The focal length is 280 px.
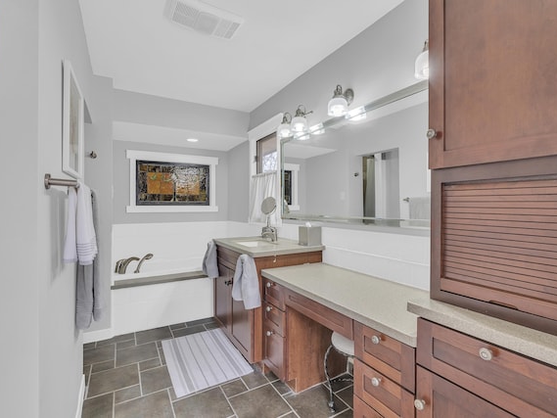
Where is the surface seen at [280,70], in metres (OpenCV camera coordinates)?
(0.02, -1.37, 2.75)

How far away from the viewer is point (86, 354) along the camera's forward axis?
268 centimetres

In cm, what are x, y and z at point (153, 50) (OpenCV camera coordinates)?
(-107, -136, 242)

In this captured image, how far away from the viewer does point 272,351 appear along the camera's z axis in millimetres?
2179

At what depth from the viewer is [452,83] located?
936 millimetres

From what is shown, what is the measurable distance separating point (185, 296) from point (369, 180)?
252 cm

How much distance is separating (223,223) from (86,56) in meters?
2.77

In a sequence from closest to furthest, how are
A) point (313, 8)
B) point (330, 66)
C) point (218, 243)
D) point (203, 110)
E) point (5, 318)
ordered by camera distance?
1. point (5, 318)
2. point (313, 8)
3. point (330, 66)
4. point (218, 243)
5. point (203, 110)

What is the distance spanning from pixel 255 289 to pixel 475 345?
5.12ft

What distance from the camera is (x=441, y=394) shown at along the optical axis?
948 millimetres

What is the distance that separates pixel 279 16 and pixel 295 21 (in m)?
0.12

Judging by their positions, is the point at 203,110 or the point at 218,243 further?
the point at 203,110

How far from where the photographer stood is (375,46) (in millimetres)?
2004

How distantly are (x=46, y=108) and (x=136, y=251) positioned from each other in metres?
3.23

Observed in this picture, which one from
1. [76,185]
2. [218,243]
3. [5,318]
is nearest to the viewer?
[5,318]

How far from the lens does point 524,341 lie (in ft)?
2.36

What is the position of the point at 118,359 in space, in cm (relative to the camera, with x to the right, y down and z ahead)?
(-145, 137, 258)

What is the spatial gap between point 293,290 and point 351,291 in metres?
0.40

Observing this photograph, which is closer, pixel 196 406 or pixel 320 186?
pixel 196 406

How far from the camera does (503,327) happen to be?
78 cm

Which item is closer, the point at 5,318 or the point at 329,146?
the point at 5,318

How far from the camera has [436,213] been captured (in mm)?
1008

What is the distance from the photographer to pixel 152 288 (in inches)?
125
